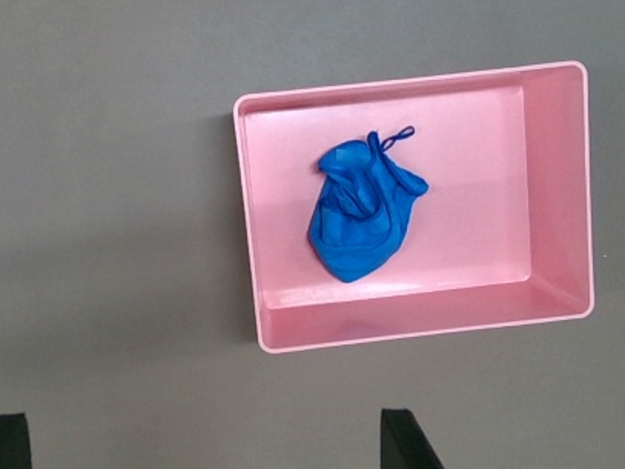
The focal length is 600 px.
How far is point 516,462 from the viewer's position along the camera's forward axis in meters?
0.72

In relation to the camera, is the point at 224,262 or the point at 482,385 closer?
the point at 224,262

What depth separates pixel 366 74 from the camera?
0.62 m

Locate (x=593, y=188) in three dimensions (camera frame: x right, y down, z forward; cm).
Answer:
(30.1, -5.1, 67.5)

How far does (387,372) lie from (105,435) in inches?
12.81

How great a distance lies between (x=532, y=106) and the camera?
0.64 metres

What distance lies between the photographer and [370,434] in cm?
69.6

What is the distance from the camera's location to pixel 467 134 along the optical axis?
2.119 feet

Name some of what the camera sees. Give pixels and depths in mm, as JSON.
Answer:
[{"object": "pink bin", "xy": [409, 326], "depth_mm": 597}]

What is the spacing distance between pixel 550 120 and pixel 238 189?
12.56 inches

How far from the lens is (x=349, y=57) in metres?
0.62

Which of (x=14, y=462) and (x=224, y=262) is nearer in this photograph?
(x=14, y=462)

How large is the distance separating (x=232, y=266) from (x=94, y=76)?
24.7 centimetres

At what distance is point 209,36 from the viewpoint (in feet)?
1.95

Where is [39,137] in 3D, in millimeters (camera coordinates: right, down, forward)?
(-286, -101, 589)

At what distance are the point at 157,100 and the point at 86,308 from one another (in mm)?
237

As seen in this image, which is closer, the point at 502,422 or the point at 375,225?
the point at 375,225

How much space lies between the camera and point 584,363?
712 mm
